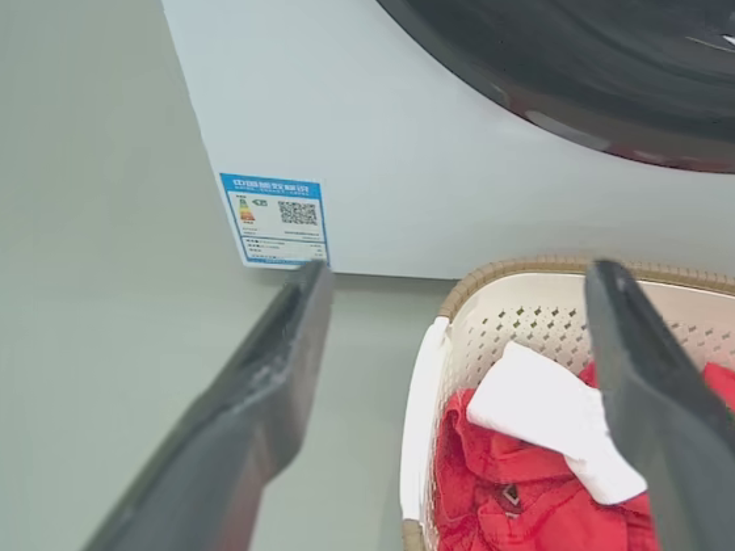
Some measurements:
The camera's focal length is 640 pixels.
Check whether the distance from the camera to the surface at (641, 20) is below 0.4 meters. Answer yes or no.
Yes
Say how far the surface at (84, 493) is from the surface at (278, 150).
28.8 centimeters
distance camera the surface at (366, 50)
35.3 centimeters
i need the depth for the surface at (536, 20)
30.0 centimeters
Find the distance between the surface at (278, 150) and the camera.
42.7 centimeters
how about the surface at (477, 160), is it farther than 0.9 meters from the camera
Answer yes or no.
No
